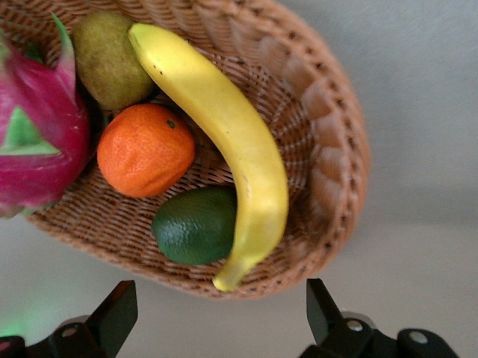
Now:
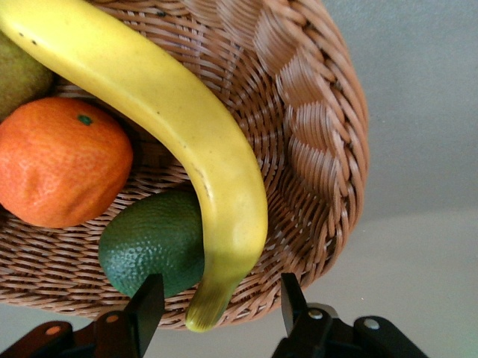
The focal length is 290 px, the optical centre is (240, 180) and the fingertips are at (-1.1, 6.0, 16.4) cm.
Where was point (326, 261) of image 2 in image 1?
[323, 262]
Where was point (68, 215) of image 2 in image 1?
[144, 188]
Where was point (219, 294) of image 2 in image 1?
[239, 270]
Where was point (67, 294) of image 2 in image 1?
[116, 249]
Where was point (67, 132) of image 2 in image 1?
[161, 131]
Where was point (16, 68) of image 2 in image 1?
[136, 82]
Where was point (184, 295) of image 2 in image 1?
[206, 269]
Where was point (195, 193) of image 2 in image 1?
[235, 192]
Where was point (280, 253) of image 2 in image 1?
[287, 251]
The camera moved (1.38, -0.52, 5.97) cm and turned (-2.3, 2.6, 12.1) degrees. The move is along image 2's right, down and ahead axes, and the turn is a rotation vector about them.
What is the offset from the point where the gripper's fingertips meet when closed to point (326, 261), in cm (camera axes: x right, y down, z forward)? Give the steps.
Match in image 1: (323, 262)
Lens distortion: small
Corrected for the turn = (323, 262) rotated by (2.3, -2.6, -12.1) degrees = (322, 231)
Shift in y = 231 − 261 = -30 px
Pixels from centre = 231 − 180 = 51 px
Depth = (focal length × move down − pixels from centre × move ahead) / shift = (290 × (-0.52) − 51 × 5.97) / (-30) = (-150.8 − 304.47) / (-30) = -455.27 / (-30) = 15.2 cm
Right of the camera = (x − centre x) × depth / focal length = (326 − 240) × 15.2 / 290 = 4.5 cm
Down from the camera = (y − centre y) × depth / focal length = (261 − 180) × 15.2 / 290 = 4.2 cm
Offset = (right, down, depth) − fingertips = (4.5, 4.2, 15.2) − (-1.1, 6.0, 16.4) = (5.6, -1.8, -1.2) cm
Between the fingers? no
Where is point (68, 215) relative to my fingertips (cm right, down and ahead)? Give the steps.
Match in image 1: (144, 188)
Lens distortion: small
Corrected for the turn = (144, 188) rotated by (2.3, -2.6, -12.1) degrees = (132, 198)
Shift in x = 132 − 68 = 64 px
Pixels from centre = 132 − 240 = -108 px
Depth = (focal length × move right − pixels from centre × move ahead) / shift = (290 × 1.38 − (-108) × 5.97) / 64 = (400.2 − (-644.76)) / 64 = 1044.96 / 64 = 16.3 cm
Right of the camera = (x − centre x) × depth / focal length = (68 − 240) × 16.3 / 290 = -9.7 cm
Down from the camera = (y − centre y) × depth / focal length = (215 − 180) × 16.3 / 290 = 2.0 cm
Offset = (right, down, depth) − fingertips = (-9.7, 2.0, 16.3) − (-1.1, 6.0, 16.4) = (-8.6, -4.0, -0.1) cm
Between the fingers? no
